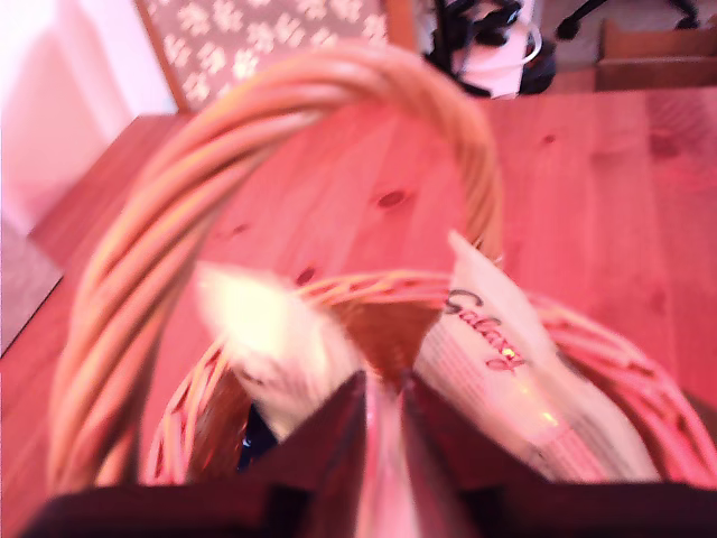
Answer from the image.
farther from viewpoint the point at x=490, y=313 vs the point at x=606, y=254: The point at x=606, y=254.
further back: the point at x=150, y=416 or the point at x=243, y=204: The point at x=243, y=204.
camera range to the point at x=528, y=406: 7 inches.
